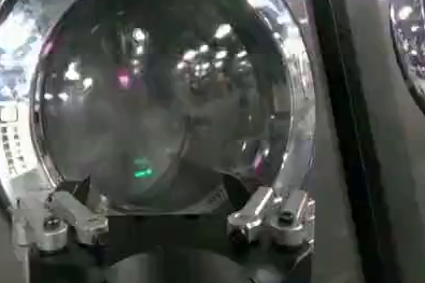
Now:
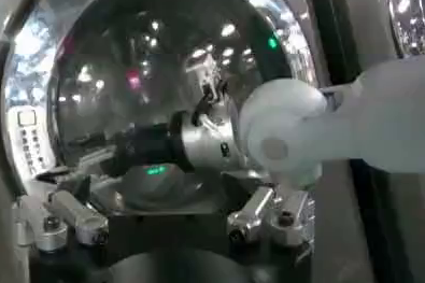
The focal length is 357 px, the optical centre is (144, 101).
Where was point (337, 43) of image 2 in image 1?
[335, 48]
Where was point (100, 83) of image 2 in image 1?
[88, 81]
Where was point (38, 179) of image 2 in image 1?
[19, 179]
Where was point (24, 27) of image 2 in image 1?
[8, 18]
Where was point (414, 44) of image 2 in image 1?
[415, 52]
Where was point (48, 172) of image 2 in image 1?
[31, 172]
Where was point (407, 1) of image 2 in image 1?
[409, 8]
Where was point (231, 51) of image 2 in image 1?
[225, 52]
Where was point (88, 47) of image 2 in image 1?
[76, 42]
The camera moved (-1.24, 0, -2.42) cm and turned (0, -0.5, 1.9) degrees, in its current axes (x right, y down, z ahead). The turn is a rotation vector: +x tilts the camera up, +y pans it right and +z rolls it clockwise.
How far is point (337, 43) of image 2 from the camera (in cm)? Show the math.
Same point in image 1: (335, 48)
Lens distortion: small
Without the rotation = (335, 48) rotated by (0, 0.5, -1.9) degrees = (337, 41)
Parallax in y = 41 - 43 = -2 px, too small to triangulate
Estimated depth ~ 75.5 cm
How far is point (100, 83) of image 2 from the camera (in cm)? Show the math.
Same point in image 1: (88, 81)
Lens distortion: small
Without the rotation = (88, 81) rotated by (0, 0.5, -1.9) degrees = (91, 83)
Parallax in x = 91 - 100 = -9 px, too small to triangulate
Estimated depth ~ 58.1 cm
